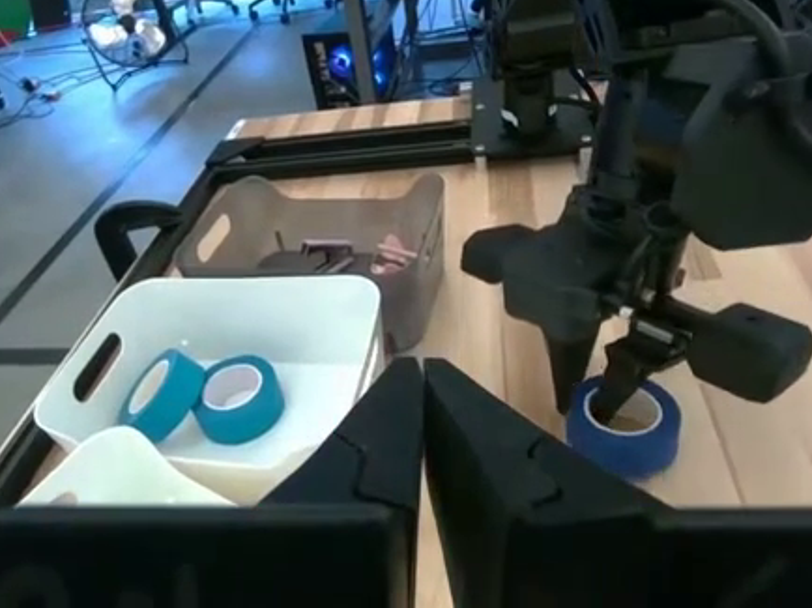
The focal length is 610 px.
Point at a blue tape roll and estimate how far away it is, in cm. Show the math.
Location: (240, 408)
Opposite edges: (194, 414), (280, 386)
Size in the image = √((280 - 194)² + (414 - 386)²) = 90 px
Actual size ≈ 5.8 cm
Distance from the camera = focal length · actual size / size in the image = 610 · 5.8 / 90 = 39.3 cm
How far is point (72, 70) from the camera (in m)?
4.18
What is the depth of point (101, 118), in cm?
351.4
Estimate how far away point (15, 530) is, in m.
0.04
